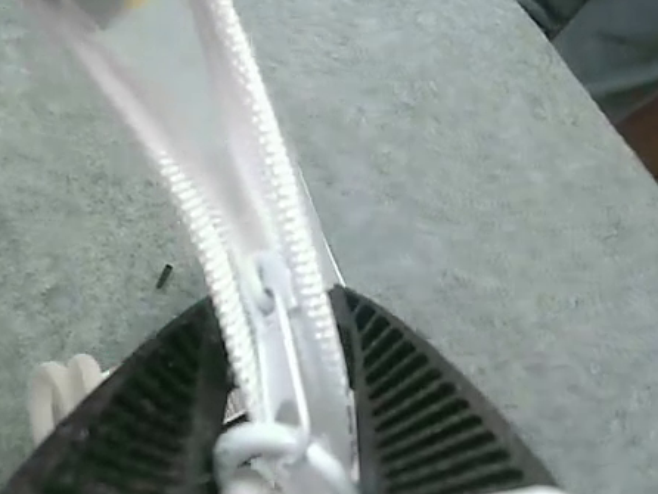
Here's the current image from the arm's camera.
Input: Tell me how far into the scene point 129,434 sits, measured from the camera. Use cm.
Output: Depth: 9.5 centimeters.
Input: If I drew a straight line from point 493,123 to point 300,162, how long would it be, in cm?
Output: Just about 14.5 centimeters.
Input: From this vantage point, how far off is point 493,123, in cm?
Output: Around 42.7 centimeters.
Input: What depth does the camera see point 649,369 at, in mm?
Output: Maybe 382 millimeters.
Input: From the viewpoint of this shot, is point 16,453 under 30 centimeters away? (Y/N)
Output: Y.
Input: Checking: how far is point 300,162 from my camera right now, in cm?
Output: Close to 35.6 centimeters.
